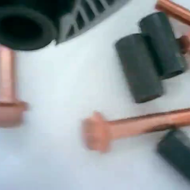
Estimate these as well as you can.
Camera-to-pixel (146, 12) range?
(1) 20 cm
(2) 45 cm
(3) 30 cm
(1) 20 cm
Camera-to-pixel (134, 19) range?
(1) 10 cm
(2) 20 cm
(2) 20 cm
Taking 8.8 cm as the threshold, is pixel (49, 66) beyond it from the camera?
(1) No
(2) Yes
(2) Yes
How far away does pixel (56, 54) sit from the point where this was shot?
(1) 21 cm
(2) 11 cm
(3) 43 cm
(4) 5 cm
(1) 21 cm
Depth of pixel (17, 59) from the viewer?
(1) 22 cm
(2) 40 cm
(1) 22 cm
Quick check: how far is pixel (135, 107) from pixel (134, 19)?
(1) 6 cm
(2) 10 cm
(2) 10 cm
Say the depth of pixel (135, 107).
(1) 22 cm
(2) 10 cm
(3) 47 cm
(1) 22 cm
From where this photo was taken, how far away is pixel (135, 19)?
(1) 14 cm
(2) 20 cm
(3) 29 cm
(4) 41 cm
(2) 20 cm
